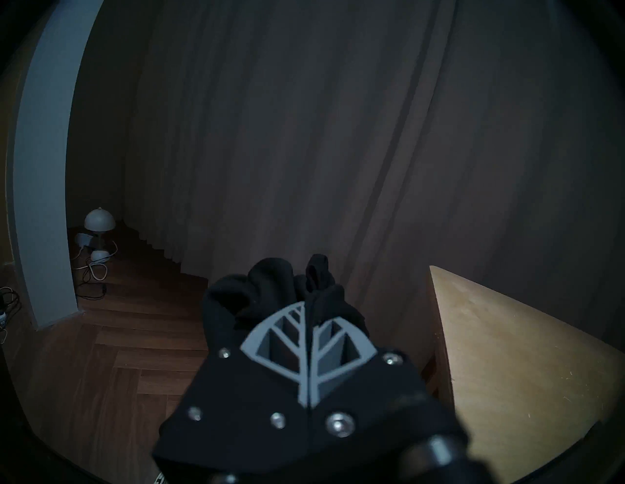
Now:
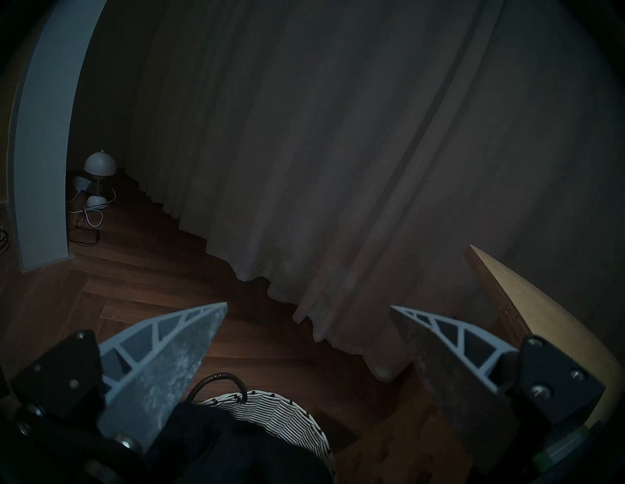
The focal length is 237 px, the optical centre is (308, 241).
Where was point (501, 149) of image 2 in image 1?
[471, 157]
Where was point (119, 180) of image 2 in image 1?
[119, 232]
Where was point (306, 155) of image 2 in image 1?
[289, 190]
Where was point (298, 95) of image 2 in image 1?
[274, 136]
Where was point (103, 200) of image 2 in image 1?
[105, 254]
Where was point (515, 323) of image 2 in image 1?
[440, 348]
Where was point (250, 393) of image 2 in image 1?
hidden
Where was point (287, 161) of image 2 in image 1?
[272, 198]
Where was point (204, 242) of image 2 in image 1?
[205, 283]
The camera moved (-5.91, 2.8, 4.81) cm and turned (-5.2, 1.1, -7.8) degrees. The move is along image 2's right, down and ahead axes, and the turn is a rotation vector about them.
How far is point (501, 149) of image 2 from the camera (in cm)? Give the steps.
In image 1: (471, 157)
Lens distortion: too large to triangulate
Depth ~ 71.4 cm
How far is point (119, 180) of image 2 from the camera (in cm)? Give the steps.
In image 1: (119, 232)
Lens distortion: too large to triangulate
Depth ~ 152.6 cm
